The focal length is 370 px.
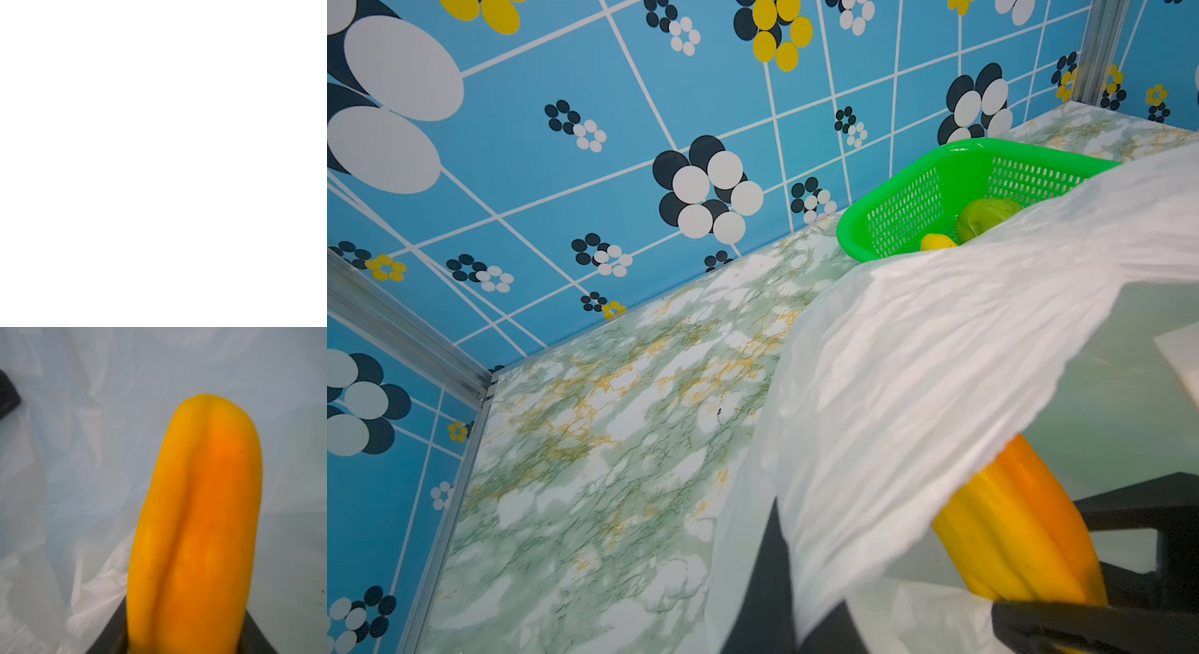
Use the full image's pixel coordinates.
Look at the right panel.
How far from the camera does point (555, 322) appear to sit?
24.92 inches

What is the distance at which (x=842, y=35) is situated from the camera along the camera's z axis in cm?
49.1

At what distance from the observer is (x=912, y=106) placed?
577 mm

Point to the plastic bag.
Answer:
(952, 362)

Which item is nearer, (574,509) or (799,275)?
(574,509)

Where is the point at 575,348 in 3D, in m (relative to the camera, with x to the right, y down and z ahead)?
(-0.289, 0.028, 0.599)

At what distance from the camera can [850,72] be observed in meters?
0.52

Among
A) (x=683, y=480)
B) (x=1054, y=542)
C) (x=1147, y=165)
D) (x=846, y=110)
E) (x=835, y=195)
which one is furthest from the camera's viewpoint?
(x=835, y=195)

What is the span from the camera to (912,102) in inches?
22.54

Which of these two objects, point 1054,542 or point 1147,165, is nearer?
point 1147,165

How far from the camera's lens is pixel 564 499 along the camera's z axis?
0.43 meters

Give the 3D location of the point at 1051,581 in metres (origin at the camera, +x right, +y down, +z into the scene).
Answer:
(0.105, 0.086, 0.131)

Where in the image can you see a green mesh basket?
(896, 192)

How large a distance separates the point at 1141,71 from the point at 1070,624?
0.84 m

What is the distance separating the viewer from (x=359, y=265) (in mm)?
508

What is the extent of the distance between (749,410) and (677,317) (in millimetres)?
213

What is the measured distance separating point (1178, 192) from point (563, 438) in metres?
0.56

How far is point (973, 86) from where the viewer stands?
1.912 ft

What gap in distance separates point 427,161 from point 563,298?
22.3 cm

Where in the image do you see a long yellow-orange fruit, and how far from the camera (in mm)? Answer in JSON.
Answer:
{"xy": [1020, 531], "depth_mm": 133}
